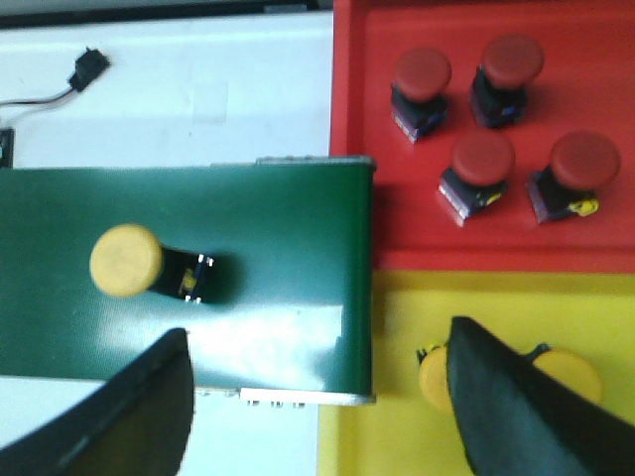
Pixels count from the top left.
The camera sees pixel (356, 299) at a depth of 298 millimetres.
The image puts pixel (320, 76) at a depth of 417 millimetres.
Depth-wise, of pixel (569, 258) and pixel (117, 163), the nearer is pixel (569, 258).
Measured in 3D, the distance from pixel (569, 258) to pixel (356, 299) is 144 millimetres.
